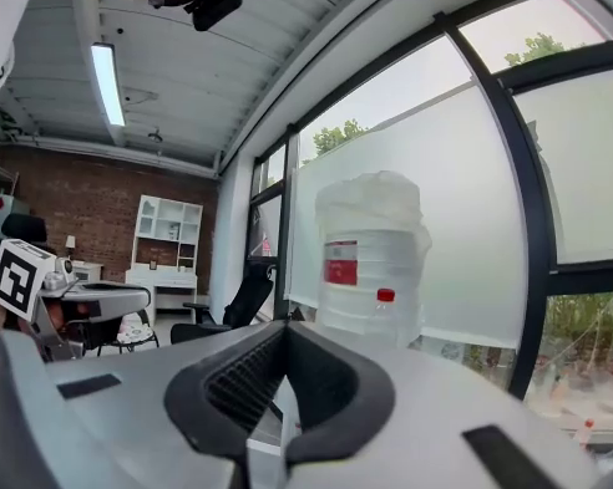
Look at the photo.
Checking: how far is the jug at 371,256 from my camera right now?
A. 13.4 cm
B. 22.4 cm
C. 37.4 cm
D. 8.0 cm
C
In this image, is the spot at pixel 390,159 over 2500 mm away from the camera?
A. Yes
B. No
B
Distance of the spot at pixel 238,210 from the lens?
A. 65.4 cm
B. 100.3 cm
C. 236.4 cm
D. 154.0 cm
C
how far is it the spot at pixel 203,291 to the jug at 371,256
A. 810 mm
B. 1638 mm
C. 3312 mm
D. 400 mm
C
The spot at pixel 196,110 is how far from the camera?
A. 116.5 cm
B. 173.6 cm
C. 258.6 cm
B
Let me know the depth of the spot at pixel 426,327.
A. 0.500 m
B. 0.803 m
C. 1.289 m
B
